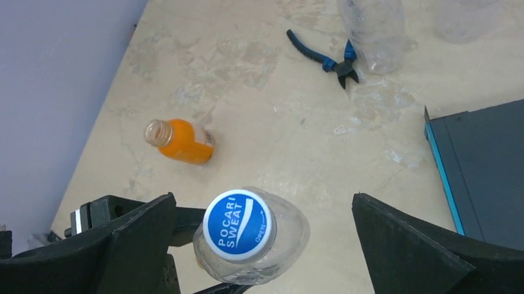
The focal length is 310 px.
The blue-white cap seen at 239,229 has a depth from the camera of 12.6 centimetres.
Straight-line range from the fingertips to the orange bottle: 34.4 centimetres.
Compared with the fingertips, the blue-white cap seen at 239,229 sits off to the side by 1.0 centimetres left.
